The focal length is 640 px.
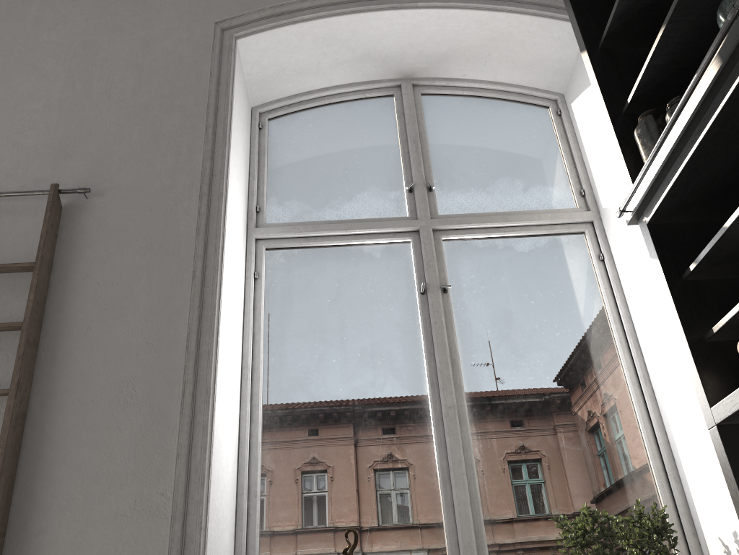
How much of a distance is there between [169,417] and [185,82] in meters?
1.66

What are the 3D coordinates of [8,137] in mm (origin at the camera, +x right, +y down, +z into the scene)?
(-1623, -652, 2875)

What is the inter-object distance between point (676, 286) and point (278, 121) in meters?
2.36

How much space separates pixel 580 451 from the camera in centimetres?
268

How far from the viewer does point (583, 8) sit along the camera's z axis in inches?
108

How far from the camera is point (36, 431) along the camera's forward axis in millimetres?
2197

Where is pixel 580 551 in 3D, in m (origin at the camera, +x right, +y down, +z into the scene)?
(0.82, 1.04, 2.49)

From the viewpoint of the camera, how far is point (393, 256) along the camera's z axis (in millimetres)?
3169

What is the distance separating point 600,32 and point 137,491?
2507mm

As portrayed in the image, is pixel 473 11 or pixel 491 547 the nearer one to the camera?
pixel 491 547

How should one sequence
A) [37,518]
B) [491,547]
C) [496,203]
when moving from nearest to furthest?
1. [37,518]
2. [491,547]
3. [496,203]

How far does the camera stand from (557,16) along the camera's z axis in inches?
130

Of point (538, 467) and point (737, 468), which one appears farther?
point (538, 467)

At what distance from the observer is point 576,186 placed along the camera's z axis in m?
3.37

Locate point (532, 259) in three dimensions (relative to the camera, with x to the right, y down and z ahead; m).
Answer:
(0.81, -0.11, 3.16)

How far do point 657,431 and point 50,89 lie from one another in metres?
3.14

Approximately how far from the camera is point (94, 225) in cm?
264

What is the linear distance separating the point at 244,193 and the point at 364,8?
1.16 meters

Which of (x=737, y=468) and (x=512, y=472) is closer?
(x=737, y=468)

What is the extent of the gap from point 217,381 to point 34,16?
231 centimetres

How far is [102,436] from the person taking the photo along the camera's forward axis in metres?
2.19

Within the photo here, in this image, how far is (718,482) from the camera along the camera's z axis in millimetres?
2310

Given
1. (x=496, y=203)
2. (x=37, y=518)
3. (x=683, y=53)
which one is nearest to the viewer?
(x=37, y=518)
